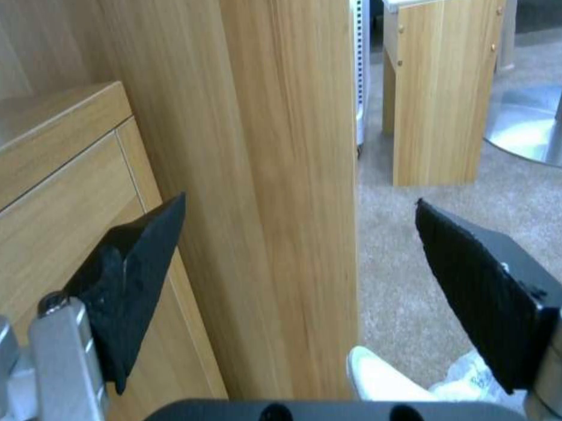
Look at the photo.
Along the camera's viewing axis, pixel <8, 298> is 144 mm out.
Along the camera's viewing axis, pixel <171, 103> is 249 mm out.
Along the camera's viewing axis, pixel <259, 164> is 250 mm out.
